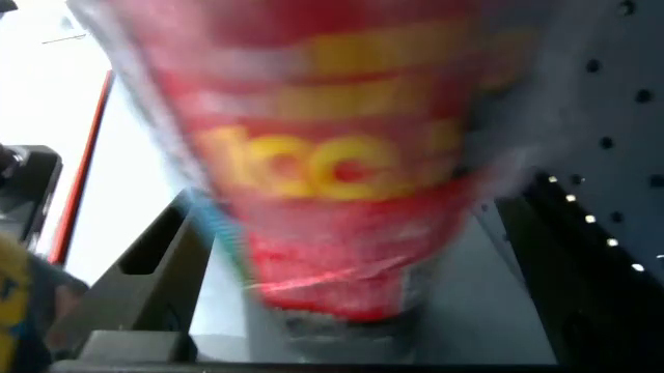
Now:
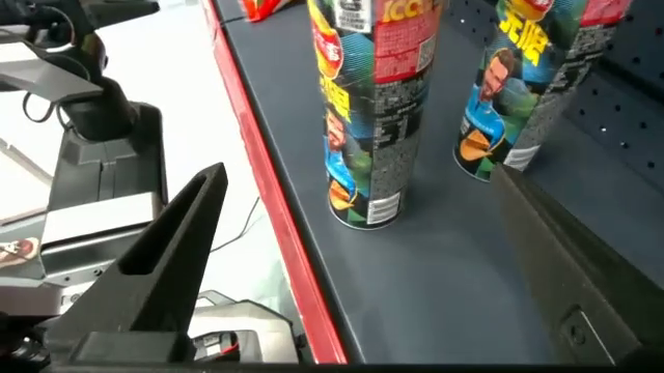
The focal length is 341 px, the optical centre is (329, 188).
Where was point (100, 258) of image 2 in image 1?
out of view
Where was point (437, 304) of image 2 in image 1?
out of view
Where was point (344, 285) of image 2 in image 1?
out of view
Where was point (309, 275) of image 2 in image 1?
out of view
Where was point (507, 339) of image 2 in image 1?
out of view
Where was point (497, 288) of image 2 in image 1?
out of view
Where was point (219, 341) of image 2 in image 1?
out of view
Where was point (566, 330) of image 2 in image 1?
on the gripper
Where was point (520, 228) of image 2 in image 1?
on the gripper
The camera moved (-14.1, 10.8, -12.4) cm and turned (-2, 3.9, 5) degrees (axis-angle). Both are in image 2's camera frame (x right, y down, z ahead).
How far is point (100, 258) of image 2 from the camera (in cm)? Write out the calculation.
In image 1: out of view, so can't triangulate
Depth ≈ 44.8 cm
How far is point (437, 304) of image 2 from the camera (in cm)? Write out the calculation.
In image 1: out of view, so can't triangulate
Depth ≈ 25.2 cm
